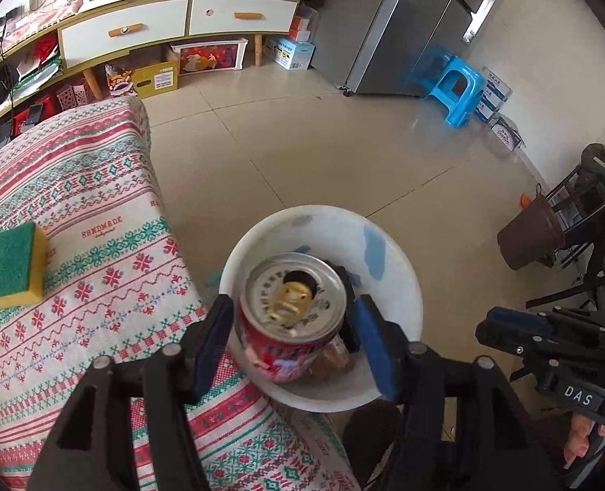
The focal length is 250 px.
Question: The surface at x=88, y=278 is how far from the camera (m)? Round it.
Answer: 0.14 m

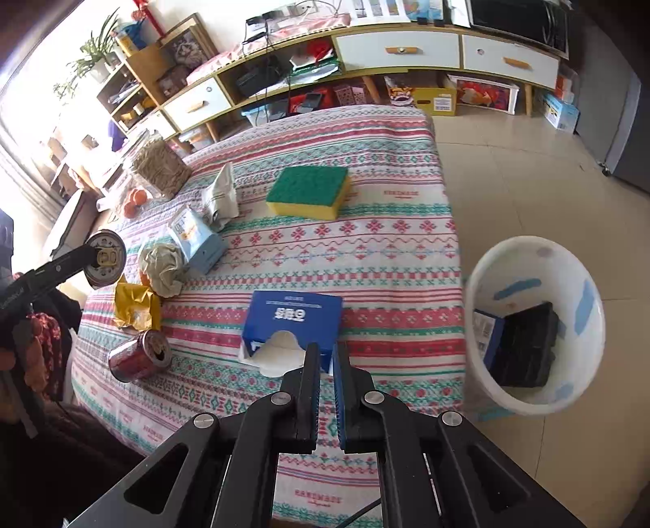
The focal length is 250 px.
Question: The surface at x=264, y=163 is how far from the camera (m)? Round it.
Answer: 0.36 m

